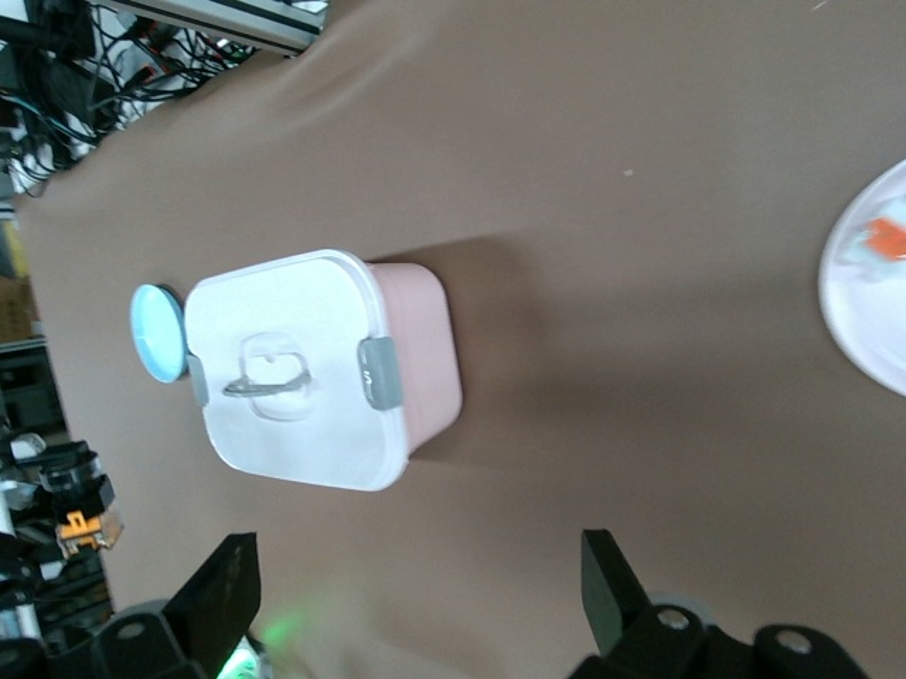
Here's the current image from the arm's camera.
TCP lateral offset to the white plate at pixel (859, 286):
Right: 306 millimeters.
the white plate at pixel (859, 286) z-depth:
394 millimeters.
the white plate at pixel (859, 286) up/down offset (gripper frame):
Up: 73 millimeters.
